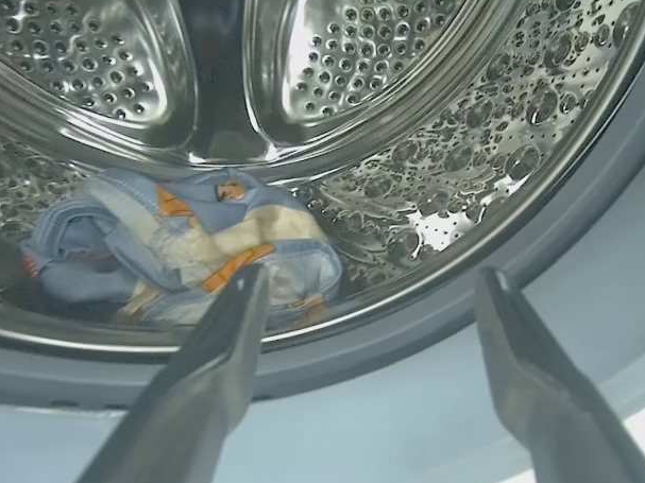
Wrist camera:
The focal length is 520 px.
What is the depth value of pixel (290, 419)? 8.8 in
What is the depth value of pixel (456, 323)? 8.5 in
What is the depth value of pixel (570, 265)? 6.4 in
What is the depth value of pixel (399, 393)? 8.4 in
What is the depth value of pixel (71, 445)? 8.7 in
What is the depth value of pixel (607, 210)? 5.9 in
